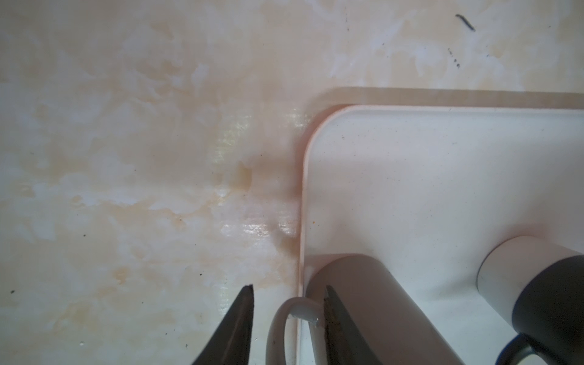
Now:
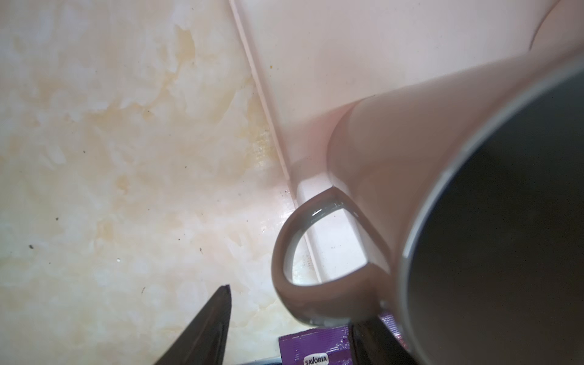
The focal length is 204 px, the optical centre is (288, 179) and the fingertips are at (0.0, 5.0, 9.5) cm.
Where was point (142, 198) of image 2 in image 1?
[138, 291]
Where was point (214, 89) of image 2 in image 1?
[255, 221]
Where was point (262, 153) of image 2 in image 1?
[281, 280]
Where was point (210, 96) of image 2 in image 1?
[249, 225]
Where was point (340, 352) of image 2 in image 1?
out of view
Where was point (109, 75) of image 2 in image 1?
[149, 177]
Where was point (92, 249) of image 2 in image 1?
[50, 328]
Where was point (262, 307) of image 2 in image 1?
out of view
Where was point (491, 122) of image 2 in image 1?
out of view
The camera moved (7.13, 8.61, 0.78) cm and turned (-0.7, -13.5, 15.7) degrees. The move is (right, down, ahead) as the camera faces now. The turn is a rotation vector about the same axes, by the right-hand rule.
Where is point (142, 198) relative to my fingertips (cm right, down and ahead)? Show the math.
In image 1: (138, 291)
Lens distortion: small
Without the rotation = (138, 291) rotated by (0.7, 13.5, -15.7) degrees = (232, 302)
Disparity in y = 302 - 198 = 104 px
Pixels from centre = 302 - 179 = 123 px
Depth = (focal length * move down - pixels from centre * move ahead) / disparity = (204 * 8.61 - 123 * 0.78) / 104 = (1756.44 - 95.94) / 104 = 1660.5 / 104 = 16.0 cm
Right of the camera = (x - centre x) * depth / focal length = (142 - 288) * 16.0 / 204 = -11.5 cm
Down from the camera = (y - centre y) * depth / focal length = (198 - 179) * 16.0 / 204 = 1.5 cm
Offset = (right, down, depth) - fingertips = (-11.5, 1.5, 16.0) - (0.0, 5.0, 9.5) = (-11.5, -3.5, 6.5) cm
Between the fingers? no
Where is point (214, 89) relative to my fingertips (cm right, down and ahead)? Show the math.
In image 1: (255, 221)
Lens distortion: small
Without the rotation = (255, 221) rotated by (0.7, 13.5, -15.7) degrees = (315, 219)
Disparity in y = 219 - 89 = 130 px
Pixels from centre = 219 - 179 = 40 px
Depth = (focal length * move down - pixels from centre * move ahead) / disparity = (204 * 8.61 - 40 * 0.78) / 130 = (1756.44 - 31.2) / 130 = 1725.24 / 130 = 13.3 cm
Right of the camera ≈ -4.8 cm
Down from the camera ≈ -5.5 cm
Offset = (right, down, depth) - fingertips = (-4.8, -5.5, 13.3) - (0.0, 5.0, 9.5) = (-4.8, -10.5, 3.8) cm
Between the fingers? no
